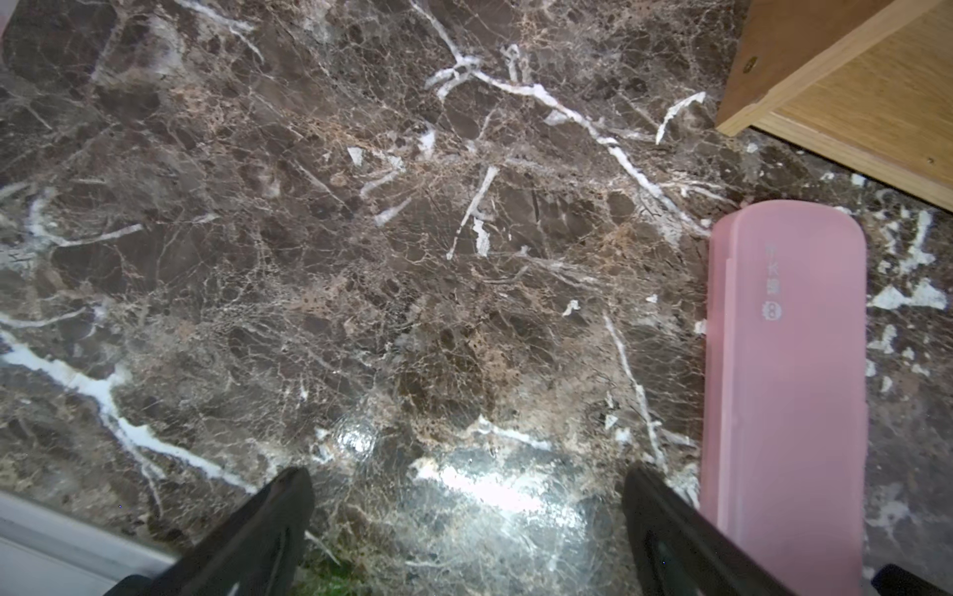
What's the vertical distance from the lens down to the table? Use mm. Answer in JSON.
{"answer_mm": 181}
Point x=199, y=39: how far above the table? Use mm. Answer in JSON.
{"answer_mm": 0}
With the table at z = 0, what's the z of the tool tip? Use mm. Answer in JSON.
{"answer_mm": 83}
